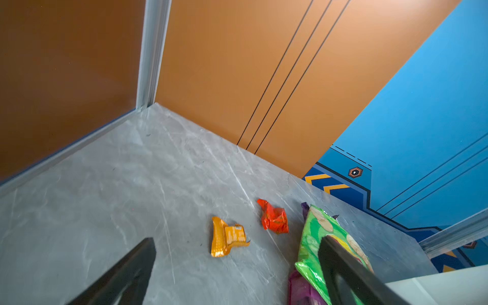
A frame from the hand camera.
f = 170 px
In the camera image, which side of the small red packet seen at (x=273, y=219), left or right, is the one farther from the gripper?
A: left B: right
B

Would the horizontal pixel coordinate of the centre be smaller than that of the large green chip bag seen at (x=322, y=226)?
A: yes B: no
A

